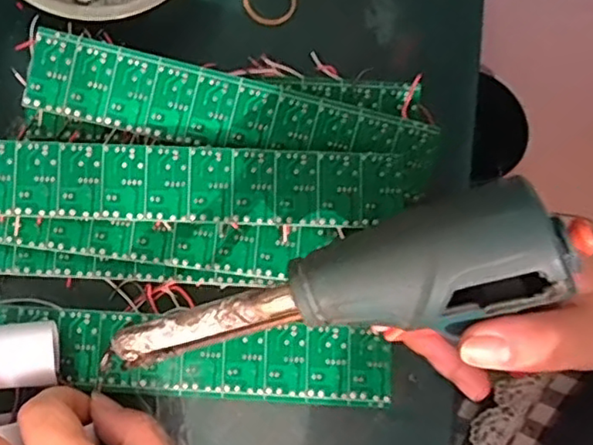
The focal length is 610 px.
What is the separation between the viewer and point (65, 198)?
268 mm

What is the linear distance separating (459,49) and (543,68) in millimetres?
1142

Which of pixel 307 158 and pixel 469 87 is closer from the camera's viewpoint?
pixel 307 158

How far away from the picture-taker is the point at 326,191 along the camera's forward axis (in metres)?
0.301

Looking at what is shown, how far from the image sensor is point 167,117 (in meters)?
0.295

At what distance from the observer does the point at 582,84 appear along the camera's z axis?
1.455m

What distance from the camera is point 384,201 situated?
1.007 ft

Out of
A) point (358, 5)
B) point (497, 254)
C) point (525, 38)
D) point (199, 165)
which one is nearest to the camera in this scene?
point (497, 254)

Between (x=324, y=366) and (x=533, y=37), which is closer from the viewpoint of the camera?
(x=324, y=366)

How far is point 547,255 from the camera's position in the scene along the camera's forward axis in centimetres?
21.2

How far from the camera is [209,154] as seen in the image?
11.31 inches

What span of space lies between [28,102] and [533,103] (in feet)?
4.435

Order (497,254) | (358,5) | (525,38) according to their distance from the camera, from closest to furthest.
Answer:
(497,254)
(358,5)
(525,38)

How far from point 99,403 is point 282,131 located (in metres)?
0.158

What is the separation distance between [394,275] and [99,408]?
144 millimetres

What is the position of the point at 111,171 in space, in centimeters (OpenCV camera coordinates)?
(-8.7, -2.4, 27.4)

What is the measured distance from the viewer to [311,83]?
0.328m

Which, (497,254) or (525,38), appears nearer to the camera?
(497,254)

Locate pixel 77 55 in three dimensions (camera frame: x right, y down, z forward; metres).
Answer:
(-0.106, -0.082, 0.281)

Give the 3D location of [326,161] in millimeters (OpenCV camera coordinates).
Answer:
(12, -29, 301)

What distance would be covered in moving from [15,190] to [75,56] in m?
0.073

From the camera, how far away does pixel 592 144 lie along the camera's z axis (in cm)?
146.9

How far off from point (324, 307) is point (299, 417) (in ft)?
0.352
